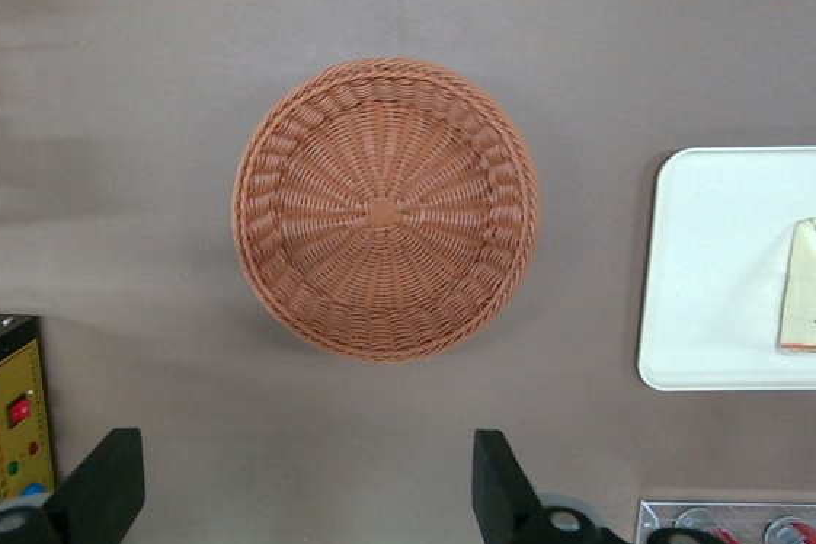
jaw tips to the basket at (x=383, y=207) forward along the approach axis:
43 centimeters.
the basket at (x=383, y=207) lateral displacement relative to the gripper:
4 centimeters to the right.
